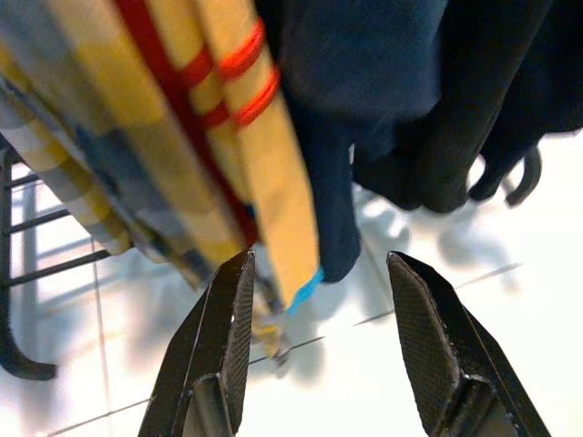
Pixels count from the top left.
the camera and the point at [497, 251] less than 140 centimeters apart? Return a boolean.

True

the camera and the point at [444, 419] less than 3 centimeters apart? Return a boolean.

False

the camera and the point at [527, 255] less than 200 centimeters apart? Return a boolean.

True

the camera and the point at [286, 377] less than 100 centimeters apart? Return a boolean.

True

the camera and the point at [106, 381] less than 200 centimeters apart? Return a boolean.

True

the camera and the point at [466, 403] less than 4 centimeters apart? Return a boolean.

False

